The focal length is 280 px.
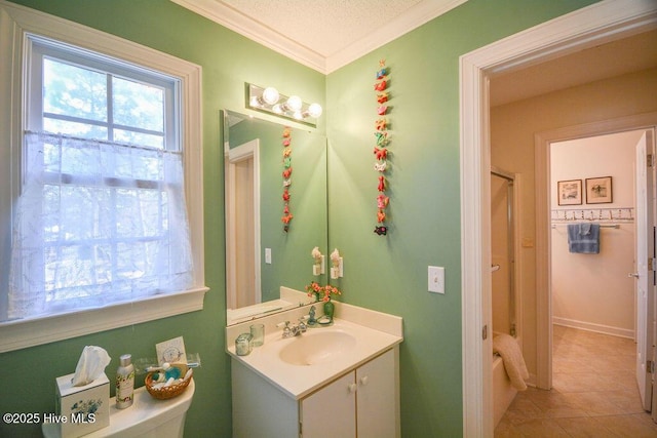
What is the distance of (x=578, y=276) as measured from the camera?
3.71 metres

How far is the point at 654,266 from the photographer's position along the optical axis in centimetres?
194

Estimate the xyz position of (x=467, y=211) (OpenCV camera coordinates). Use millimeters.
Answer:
(648, -33, 1319)

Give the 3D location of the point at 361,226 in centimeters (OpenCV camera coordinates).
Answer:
(21, 4, 176)

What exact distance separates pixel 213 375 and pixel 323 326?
25.7 inches

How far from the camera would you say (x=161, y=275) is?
1255mm

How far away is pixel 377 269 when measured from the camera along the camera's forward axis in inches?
66.4

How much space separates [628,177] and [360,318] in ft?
12.8

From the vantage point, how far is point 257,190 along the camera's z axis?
164 centimetres

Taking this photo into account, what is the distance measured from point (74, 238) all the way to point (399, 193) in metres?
1.46

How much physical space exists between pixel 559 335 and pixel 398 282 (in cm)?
331

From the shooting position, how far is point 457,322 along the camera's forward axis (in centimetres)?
137

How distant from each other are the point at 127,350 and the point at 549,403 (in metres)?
2.93

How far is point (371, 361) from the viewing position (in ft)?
4.51

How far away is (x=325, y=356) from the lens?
1.63 meters

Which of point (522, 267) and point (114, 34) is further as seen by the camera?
point (522, 267)

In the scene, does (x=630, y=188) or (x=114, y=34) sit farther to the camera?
(x=630, y=188)

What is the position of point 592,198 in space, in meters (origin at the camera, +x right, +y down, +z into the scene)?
(3.37, -0.26, 3.61)

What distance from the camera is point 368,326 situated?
5.65 ft

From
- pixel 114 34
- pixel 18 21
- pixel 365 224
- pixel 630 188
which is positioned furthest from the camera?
pixel 630 188

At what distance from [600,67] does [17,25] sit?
10.6 ft

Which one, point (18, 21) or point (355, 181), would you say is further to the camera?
point (355, 181)

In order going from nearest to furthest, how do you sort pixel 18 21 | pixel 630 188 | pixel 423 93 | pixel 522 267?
1. pixel 18 21
2. pixel 423 93
3. pixel 522 267
4. pixel 630 188
